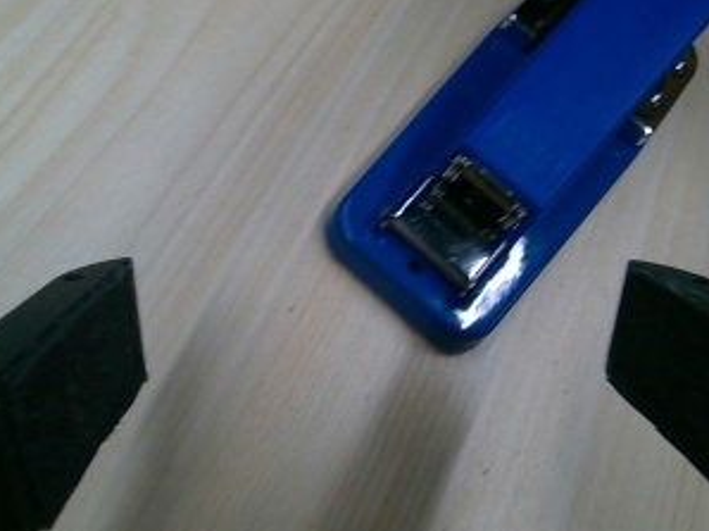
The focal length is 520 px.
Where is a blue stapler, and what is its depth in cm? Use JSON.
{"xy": [536, 148], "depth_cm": 11.9}
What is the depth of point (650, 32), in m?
0.12
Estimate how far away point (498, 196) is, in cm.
12.0
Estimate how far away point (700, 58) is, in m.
0.18
